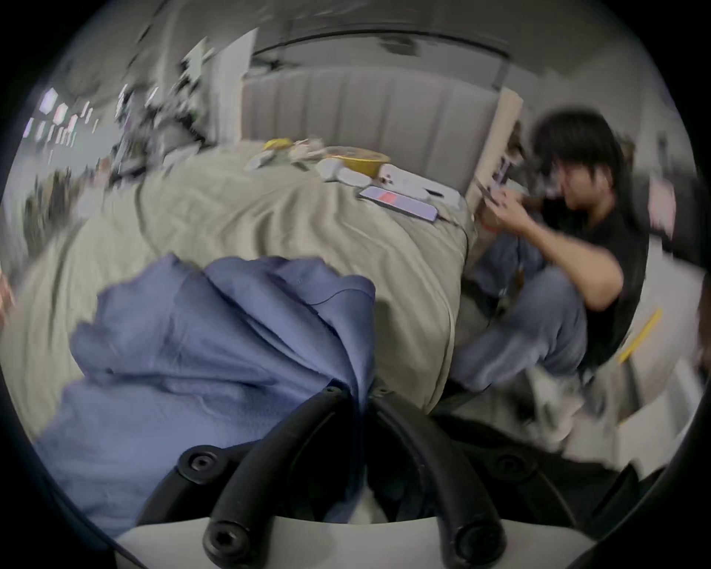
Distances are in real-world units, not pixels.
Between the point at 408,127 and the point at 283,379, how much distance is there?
675 mm

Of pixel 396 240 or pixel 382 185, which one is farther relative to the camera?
pixel 382 185

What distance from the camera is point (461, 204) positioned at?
471mm

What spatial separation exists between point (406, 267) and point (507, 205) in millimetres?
348

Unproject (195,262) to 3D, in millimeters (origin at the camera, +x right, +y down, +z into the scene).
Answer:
(-191, -27, 204)

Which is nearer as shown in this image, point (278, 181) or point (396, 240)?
point (396, 240)

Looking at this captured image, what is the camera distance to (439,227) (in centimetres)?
35.4

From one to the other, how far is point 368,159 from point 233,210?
0.343 m

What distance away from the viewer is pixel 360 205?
1.179 feet

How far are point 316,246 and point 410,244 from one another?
5.17 inches

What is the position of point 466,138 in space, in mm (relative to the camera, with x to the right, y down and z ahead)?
(304, -404, 437)

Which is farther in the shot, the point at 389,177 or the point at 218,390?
the point at 389,177

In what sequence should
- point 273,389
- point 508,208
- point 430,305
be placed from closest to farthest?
point 273,389, point 430,305, point 508,208

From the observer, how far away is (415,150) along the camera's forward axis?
533 millimetres

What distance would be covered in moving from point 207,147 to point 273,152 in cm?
233.3

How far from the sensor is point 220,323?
13.5 cm

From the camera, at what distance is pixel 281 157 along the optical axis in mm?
529

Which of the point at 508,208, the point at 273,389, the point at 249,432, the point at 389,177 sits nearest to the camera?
the point at 249,432

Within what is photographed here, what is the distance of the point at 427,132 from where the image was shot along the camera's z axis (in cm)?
48.1

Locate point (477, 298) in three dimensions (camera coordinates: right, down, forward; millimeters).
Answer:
(567, 59, 876)

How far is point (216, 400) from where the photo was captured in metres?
0.111

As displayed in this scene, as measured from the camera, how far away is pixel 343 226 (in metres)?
0.298

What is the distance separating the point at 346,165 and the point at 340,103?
0.325m
